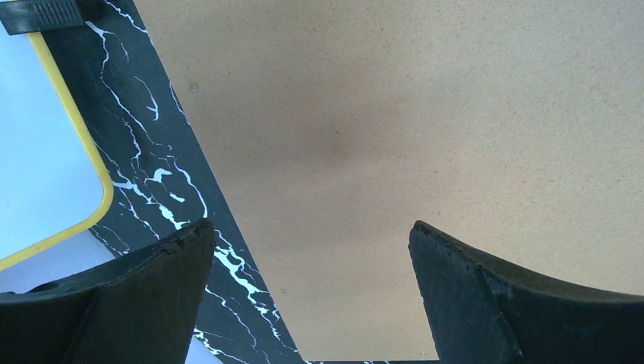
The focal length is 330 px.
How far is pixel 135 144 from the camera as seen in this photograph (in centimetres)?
21.5

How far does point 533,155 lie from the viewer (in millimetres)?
187

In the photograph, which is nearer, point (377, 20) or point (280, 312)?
point (377, 20)

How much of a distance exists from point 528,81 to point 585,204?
0.094 m

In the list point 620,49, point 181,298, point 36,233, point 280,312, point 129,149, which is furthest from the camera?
point 280,312

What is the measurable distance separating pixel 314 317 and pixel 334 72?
21.6 centimetres

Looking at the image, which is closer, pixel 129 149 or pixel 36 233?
pixel 36 233

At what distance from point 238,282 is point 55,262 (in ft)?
0.562

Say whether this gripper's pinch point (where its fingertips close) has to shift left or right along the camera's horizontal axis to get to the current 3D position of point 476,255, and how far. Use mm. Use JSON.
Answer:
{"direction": "right", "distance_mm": 50}

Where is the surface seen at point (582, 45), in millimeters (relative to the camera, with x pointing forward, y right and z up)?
(153, 126, 66)

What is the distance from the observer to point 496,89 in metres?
0.169

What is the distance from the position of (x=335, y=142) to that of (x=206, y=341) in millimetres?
270

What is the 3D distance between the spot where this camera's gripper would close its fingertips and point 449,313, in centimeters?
6.8

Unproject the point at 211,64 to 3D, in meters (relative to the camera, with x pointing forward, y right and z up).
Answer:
(0.180, -0.057, 0.066)

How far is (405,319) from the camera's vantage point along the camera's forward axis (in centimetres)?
28.2

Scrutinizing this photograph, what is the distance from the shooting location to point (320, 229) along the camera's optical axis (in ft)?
0.776

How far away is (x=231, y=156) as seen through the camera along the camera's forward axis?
0.691ft

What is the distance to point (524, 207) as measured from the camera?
20.6 cm

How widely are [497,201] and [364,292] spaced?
0.125 m

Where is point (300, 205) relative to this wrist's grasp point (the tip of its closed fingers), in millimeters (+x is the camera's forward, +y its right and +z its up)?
(77, -8, 3)

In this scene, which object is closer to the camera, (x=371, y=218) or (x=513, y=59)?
(x=513, y=59)

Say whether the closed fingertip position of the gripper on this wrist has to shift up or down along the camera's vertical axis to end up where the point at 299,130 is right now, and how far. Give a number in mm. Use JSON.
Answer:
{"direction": "up", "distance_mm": 50}

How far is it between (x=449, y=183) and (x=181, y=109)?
0.170 meters

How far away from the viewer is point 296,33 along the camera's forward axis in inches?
6.54

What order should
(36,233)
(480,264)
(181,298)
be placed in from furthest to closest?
(36,233), (181,298), (480,264)

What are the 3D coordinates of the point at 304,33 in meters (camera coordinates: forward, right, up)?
(0.166, -0.006, 0.077)

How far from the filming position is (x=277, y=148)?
20.4 cm
